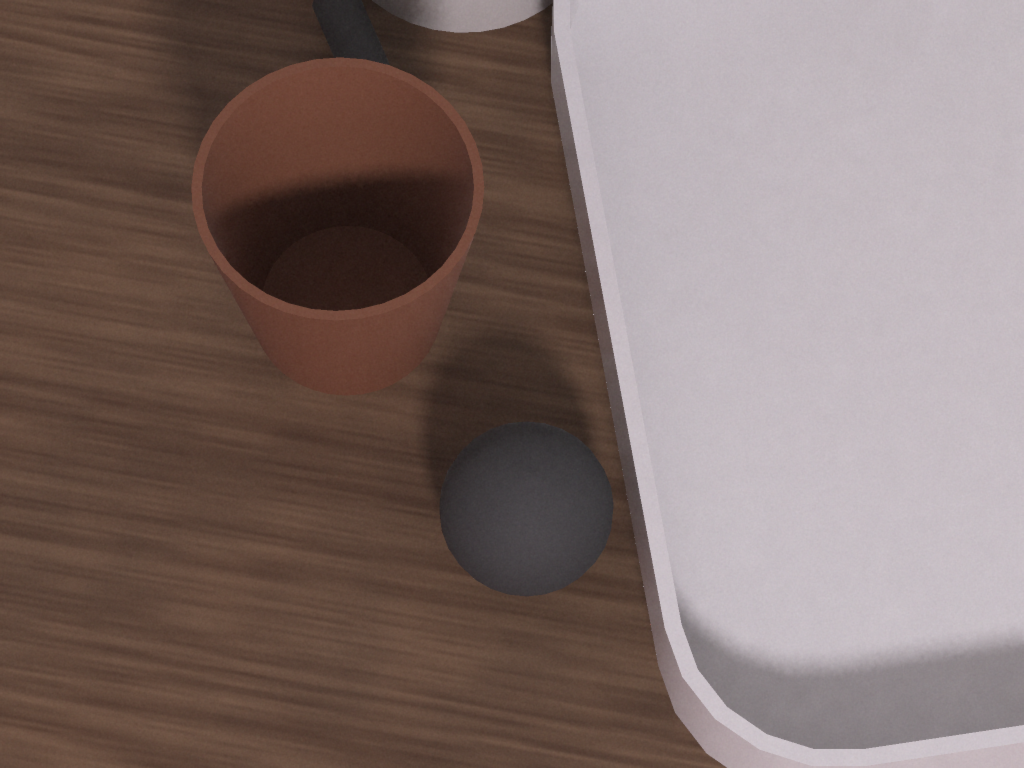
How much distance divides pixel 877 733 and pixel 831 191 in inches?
7.10

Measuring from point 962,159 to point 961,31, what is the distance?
0.154ft

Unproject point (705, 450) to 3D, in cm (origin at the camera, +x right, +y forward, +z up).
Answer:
(6.0, 102.4, -2.1)

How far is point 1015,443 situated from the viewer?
3.366 feet

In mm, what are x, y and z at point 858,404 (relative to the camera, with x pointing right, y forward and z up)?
(108, 1030, -6)

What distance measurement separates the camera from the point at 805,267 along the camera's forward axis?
104.8 cm

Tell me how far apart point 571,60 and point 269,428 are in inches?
5.88

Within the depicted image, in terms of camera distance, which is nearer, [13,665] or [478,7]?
[13,665]

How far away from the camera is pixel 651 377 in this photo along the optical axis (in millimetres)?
1033

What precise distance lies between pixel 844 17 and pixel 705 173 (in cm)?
7.4

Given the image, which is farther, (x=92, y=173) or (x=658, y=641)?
(x=92, y=173)

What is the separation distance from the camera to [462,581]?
1.009 meters

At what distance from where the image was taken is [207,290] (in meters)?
1.046

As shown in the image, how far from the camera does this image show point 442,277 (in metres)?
0.953

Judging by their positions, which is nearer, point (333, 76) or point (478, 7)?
point (333, 76)

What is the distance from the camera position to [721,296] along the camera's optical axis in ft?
3.425

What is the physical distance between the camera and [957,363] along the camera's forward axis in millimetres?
1036
